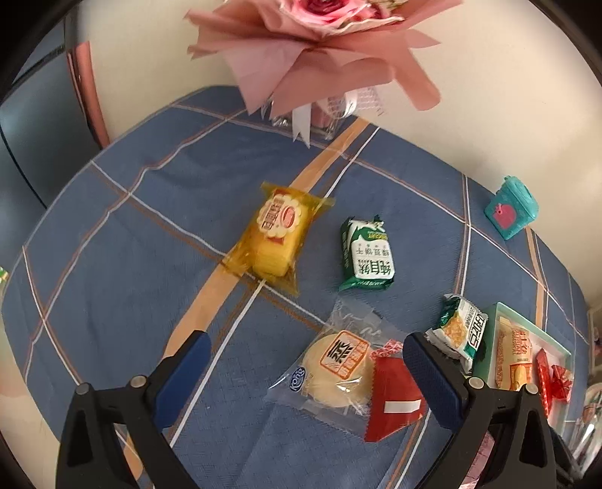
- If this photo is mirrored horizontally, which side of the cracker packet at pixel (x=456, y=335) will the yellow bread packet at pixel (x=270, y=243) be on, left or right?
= right
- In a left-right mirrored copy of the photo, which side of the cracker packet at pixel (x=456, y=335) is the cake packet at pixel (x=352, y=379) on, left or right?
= right
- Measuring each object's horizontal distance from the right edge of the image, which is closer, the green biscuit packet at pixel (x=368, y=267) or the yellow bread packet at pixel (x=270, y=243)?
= the green biscuit packet
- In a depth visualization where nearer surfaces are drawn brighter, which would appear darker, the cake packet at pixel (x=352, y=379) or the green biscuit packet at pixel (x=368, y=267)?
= the green biscuit packet
